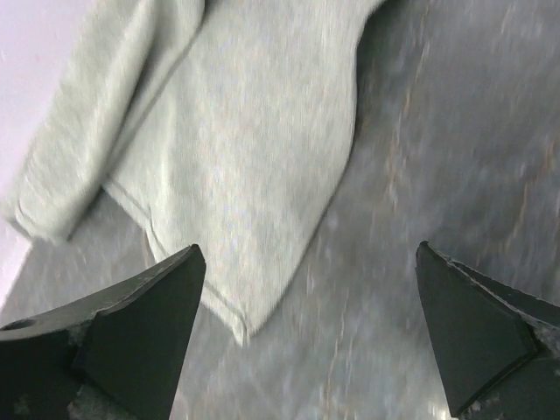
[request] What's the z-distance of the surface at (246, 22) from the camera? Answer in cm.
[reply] ~23.6 centimeters
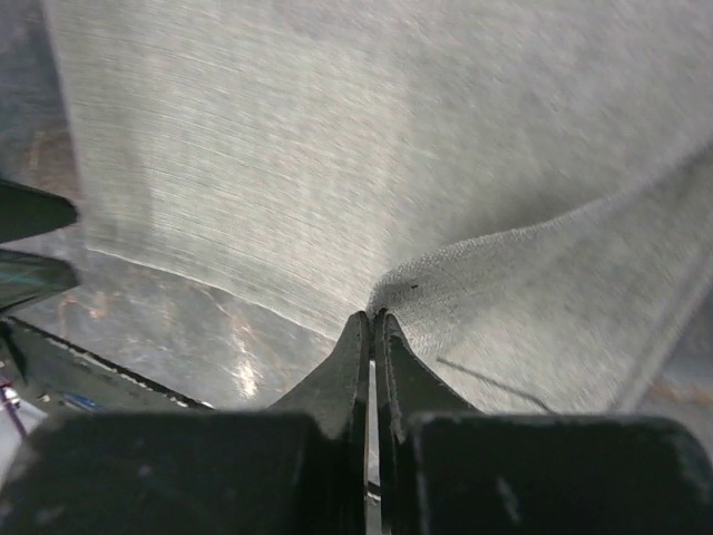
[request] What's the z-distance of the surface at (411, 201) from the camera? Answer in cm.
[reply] ~16.5 centimeters
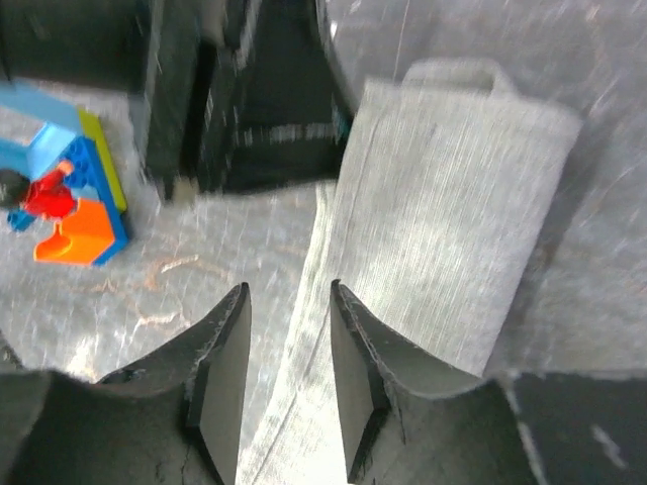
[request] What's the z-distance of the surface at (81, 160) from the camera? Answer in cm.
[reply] ~30.7 centimeters
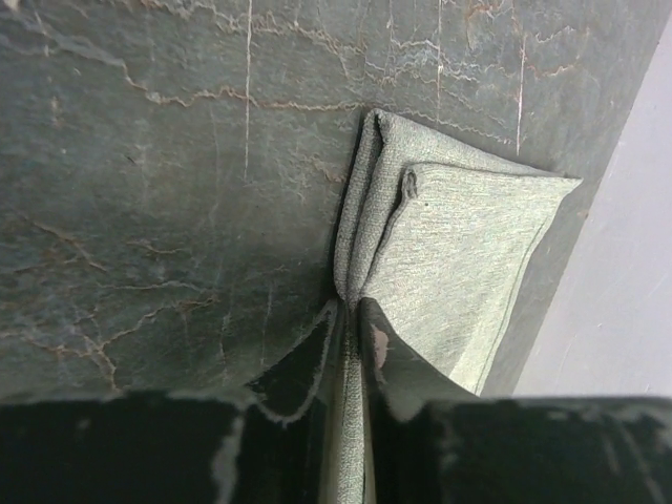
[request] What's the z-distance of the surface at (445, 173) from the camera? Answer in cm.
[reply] ~17.5 centimeters
